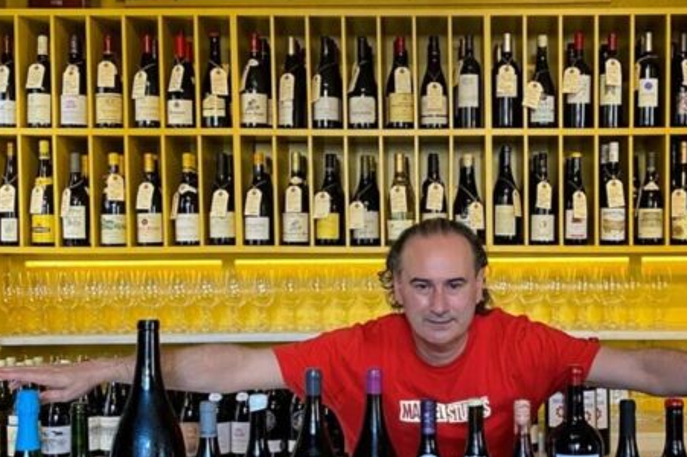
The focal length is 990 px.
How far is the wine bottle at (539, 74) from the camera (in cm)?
264.3
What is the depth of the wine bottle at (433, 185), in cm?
265.6
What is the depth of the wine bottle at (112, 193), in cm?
263.7
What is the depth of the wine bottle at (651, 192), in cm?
263.9
